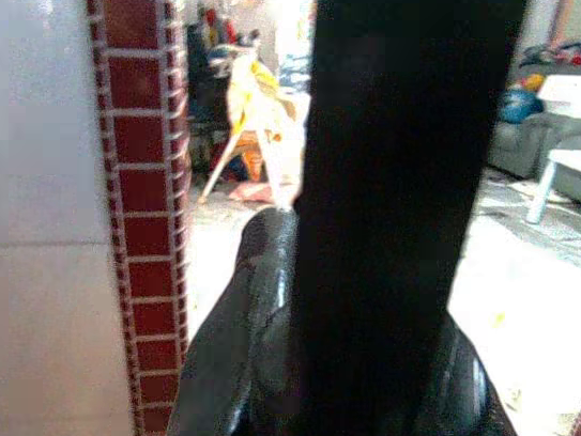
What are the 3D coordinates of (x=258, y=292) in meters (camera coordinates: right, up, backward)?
(-0.005, -0.012, -0.068)

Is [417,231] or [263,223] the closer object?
[417,231]

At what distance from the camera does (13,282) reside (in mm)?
435

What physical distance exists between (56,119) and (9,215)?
10.8 cm

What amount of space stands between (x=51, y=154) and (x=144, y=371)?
262 mm

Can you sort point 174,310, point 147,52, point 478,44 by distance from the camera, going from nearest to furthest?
point 478,44
point 147,52
point 174,310

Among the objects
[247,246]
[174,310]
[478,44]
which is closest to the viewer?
[478,44]

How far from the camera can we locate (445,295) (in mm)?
51

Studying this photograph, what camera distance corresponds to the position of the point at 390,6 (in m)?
0.04

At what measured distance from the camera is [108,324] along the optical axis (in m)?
0.47

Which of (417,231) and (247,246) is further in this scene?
(247,246)

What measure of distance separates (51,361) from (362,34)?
54.5 cm

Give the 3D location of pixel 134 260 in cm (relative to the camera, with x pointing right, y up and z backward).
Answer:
(-15.9, -4.3, -44.0)

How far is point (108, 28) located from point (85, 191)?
14.7 centimetres

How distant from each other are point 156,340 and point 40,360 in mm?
131

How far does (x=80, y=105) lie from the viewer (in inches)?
14.78

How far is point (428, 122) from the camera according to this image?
0.144 feet

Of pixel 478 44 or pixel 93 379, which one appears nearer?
pixel 478 44

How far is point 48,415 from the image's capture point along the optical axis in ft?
1.67

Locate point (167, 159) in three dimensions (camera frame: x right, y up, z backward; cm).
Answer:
(-11.4, 5.4, -40.2)

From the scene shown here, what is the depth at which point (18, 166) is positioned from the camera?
0.39 m

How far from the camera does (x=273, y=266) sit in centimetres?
7.2
